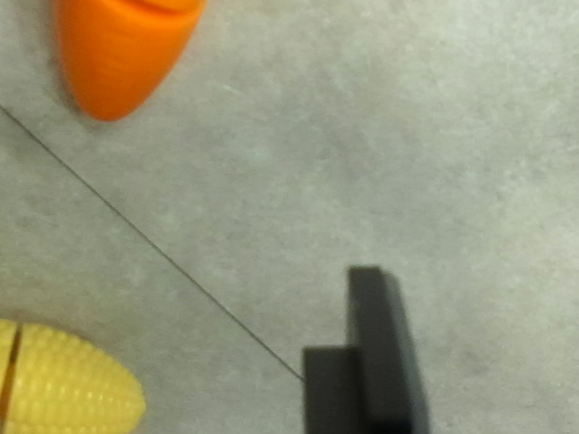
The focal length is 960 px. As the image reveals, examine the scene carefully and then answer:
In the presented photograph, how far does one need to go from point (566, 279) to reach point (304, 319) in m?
0.080

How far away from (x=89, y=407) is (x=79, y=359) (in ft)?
0.044

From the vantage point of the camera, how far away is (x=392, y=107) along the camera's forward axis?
25.4 cm

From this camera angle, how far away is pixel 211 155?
0.256m

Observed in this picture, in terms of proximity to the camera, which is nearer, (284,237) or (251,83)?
(251,83)

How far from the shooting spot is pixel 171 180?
0.258m

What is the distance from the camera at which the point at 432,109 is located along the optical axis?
256 mm

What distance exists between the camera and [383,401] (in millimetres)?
112

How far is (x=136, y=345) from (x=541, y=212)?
0.408 feet

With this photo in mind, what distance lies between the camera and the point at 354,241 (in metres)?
0.275

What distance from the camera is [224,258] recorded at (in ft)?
0.895

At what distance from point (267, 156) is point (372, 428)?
15.5 centimetres

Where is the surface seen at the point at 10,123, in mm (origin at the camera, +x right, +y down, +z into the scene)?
(-70, -23, 246)

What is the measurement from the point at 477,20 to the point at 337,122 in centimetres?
4.4

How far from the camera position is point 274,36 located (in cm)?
24.1

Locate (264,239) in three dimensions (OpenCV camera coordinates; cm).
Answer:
(-0.7, 0.7, 27.1)

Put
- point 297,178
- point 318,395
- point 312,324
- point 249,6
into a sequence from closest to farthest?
1. point 318,395
2. point 249,6
3. point 297,178
4. point 312,324

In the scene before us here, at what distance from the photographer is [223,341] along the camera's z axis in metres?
0.288

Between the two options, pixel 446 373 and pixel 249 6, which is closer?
pixel 249 6

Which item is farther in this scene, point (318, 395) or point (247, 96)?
point (247, 96)

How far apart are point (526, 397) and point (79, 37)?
0.617 feet

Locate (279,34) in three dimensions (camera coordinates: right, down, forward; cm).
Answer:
(-0.2, -4.5, 24.1)

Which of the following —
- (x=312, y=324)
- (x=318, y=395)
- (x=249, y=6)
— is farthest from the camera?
(x=312, y=324)
